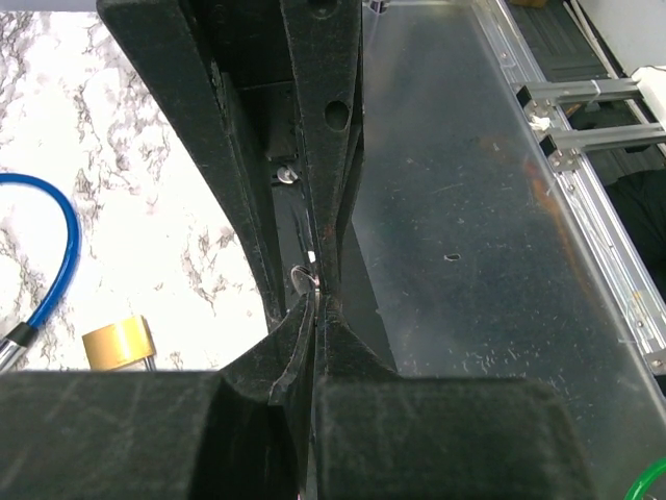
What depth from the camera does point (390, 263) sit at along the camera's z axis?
0.581m

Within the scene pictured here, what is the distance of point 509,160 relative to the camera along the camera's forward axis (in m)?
0.694

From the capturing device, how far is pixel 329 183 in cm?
13.9

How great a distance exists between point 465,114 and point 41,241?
0.675m

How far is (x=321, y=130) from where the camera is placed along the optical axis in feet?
0.426

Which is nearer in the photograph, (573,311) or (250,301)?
(250,301)

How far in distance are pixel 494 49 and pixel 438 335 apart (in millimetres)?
594

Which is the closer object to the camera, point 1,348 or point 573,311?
point 1,348

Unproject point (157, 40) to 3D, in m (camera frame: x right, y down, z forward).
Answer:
(-0.048, -0.058, 0.109)

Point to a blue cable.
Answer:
[72,250]

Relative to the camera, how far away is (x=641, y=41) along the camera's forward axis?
6.622 ft

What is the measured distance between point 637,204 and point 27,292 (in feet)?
3.545

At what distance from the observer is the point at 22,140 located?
21.59 inches

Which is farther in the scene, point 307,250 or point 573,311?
point 573,311

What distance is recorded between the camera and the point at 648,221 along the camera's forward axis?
32.96 inches

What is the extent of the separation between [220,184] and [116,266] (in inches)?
17.35

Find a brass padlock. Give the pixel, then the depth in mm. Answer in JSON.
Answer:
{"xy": [121, 342], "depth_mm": 459}

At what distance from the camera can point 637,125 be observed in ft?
2.449

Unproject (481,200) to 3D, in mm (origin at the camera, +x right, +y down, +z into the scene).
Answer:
(233, -87, 652)
